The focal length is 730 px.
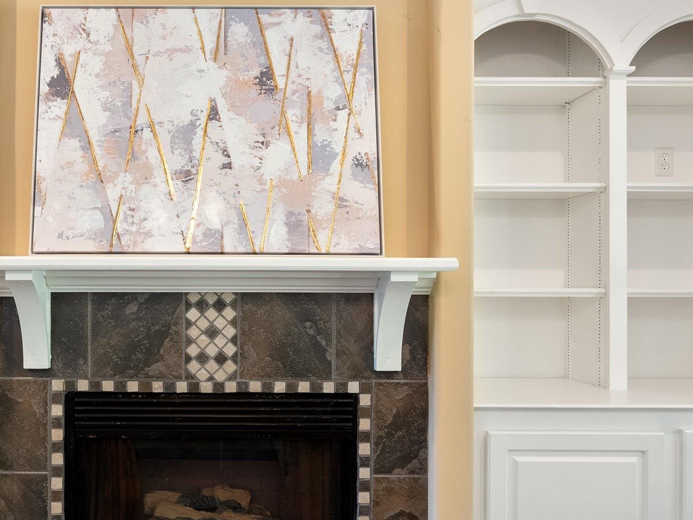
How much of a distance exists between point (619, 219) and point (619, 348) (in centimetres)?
47

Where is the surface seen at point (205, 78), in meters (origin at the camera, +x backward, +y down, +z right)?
(-2.29, -0.57, -0.45)

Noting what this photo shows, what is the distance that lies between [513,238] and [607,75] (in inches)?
26.8

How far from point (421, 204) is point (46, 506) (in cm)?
153

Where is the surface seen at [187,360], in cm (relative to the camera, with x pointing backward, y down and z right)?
(-227, 32, -51)

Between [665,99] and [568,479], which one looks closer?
[568,479]

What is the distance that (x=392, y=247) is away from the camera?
2.41 meters

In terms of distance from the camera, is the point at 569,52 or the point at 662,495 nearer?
the point at 662,495

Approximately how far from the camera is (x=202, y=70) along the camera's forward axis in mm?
2289

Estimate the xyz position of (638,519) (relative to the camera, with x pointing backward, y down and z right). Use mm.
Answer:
(-2526, 833, 913)

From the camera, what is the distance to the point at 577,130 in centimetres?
311

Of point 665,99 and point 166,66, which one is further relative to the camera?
point 665,99

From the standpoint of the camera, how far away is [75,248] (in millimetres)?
2150

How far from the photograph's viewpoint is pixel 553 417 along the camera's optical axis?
2510 millimetres

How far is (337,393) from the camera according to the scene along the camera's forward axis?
2.36 metres

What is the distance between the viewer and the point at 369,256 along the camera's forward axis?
2.30 meters

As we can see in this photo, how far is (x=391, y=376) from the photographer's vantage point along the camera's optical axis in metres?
2.38

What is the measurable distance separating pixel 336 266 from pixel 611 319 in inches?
48.1

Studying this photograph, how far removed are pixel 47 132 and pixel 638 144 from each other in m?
2.32

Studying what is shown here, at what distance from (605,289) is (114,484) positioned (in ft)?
6.20

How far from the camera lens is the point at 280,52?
2338mm
